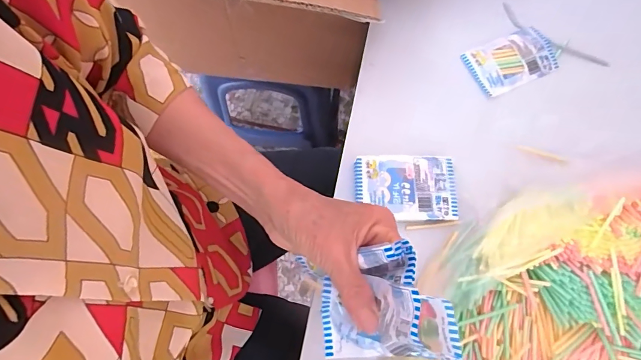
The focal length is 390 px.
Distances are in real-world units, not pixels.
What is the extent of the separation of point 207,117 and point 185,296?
145 millimetres

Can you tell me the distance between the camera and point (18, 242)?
193 mm

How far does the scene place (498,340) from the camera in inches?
14.31

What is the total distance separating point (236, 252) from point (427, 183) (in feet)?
0.825

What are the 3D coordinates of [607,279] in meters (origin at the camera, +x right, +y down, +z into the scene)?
(0.268, 0.093, 0.359)

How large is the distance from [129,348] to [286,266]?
82.6 cm

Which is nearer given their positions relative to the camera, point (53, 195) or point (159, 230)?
point (53, 195)

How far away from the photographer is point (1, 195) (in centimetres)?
18.9

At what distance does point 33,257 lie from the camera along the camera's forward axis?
0.197 metres

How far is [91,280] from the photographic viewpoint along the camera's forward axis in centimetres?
22.0

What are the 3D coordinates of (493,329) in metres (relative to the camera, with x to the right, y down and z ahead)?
(0.161, 0.140, 0.360)

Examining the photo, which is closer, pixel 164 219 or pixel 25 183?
pixel 25 183

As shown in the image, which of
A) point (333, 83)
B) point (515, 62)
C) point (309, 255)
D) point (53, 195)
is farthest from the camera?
point (333, 83)

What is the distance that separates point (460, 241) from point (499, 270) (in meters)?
0.046

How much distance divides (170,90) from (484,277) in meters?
0.331

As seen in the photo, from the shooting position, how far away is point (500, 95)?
46.8 centimetres

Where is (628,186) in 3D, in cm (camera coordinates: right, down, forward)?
(31.7, 0.6, 39.6)

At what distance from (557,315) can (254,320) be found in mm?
332

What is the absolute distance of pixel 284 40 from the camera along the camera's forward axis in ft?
1.945

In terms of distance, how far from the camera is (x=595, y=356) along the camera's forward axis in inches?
14.06

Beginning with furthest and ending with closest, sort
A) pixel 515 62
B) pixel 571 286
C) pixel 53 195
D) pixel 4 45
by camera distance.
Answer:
pixel 515 62
pixel 571 286
pixel 53 195
pixel 4 45

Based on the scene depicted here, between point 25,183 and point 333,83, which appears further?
point 333,83

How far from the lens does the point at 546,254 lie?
0.366 m
